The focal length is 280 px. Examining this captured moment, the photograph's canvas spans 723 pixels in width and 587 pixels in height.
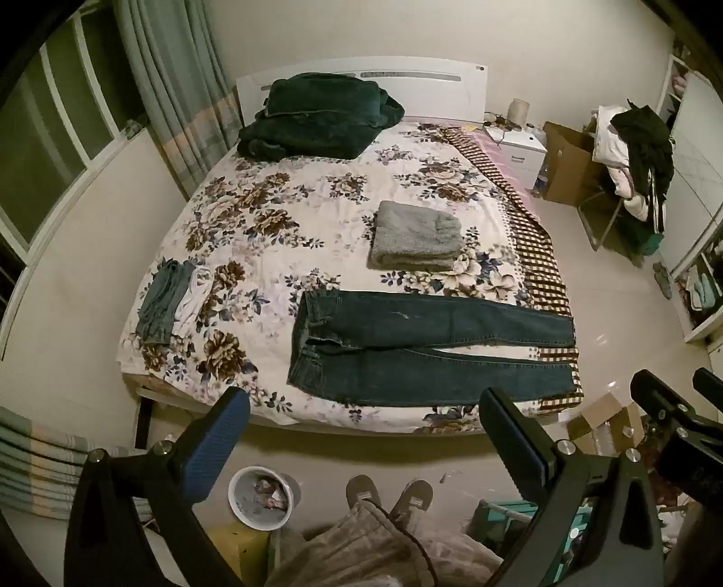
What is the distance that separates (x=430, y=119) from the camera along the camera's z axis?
1.549 metres

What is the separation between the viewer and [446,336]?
2.541ft

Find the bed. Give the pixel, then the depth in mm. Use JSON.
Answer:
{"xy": [316, 216], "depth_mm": 1046}

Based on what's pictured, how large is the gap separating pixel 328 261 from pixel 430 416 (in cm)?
59.3

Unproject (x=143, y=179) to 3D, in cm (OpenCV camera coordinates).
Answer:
(-122.0, -70.9, 105.6)

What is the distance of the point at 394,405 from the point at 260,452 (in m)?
0.707

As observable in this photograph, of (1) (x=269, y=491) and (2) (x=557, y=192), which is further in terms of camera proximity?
(2) (x=557, y=192)

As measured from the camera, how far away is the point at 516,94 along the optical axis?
1.357 metres

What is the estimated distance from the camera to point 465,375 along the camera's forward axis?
2.392 ft

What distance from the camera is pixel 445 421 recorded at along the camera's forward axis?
69.6cm

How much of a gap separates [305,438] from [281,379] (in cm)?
43.4

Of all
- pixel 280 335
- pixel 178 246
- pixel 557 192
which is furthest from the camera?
pixel 557 192

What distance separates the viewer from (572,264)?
1.493m

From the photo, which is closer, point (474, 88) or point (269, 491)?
point (269, 491)

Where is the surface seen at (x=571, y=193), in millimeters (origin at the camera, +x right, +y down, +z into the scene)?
(1698, -923, 1640)

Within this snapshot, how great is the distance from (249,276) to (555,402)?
3.607 ft

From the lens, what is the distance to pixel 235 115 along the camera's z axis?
1.567m

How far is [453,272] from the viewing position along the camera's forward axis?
87.6cm
